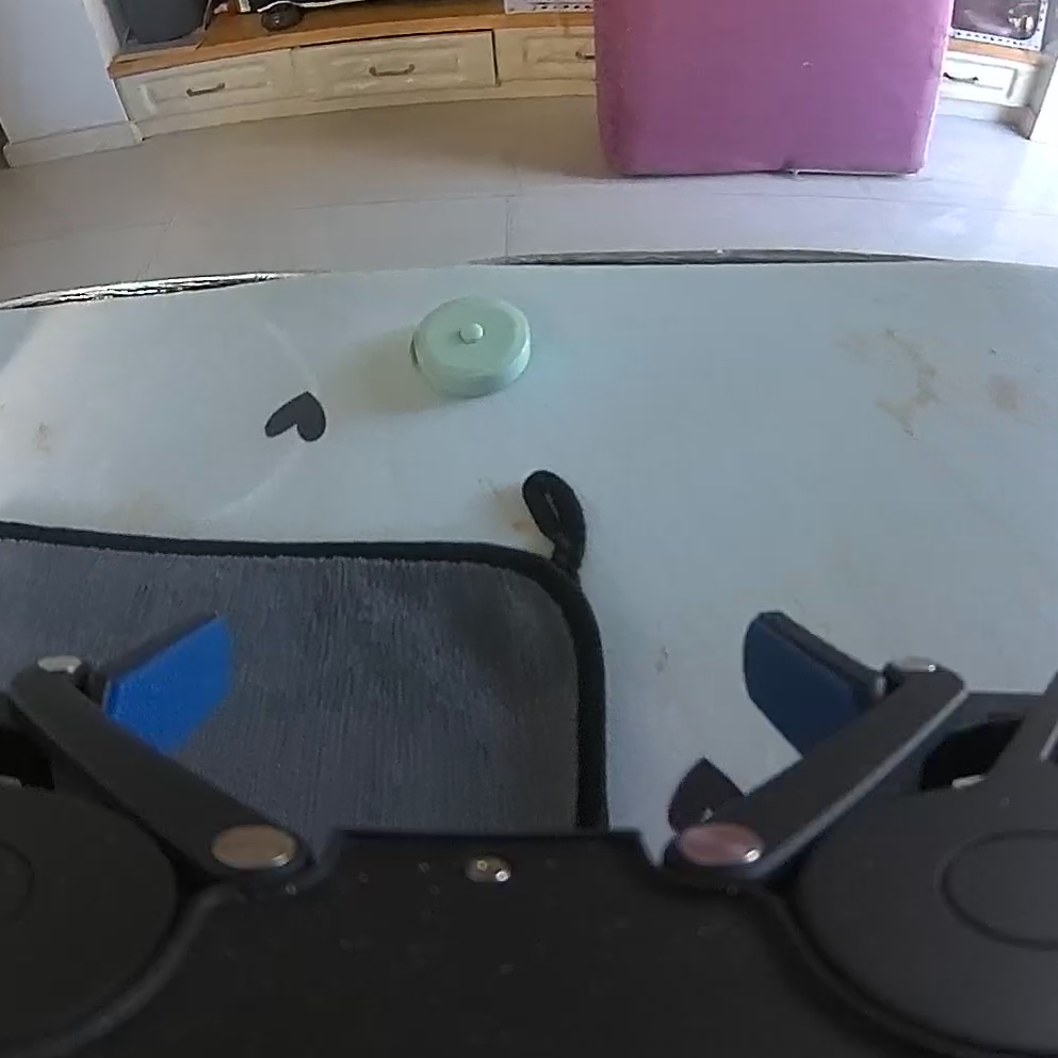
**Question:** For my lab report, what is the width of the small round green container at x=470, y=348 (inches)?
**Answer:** 2.1in, roughly.

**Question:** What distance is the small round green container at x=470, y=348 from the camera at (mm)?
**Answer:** Looks like 340mm.

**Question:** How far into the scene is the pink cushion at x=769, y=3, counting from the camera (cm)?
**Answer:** I'd estimate 131.2cm.

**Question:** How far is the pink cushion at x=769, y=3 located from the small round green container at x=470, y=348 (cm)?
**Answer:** Roughly 136.0cm.

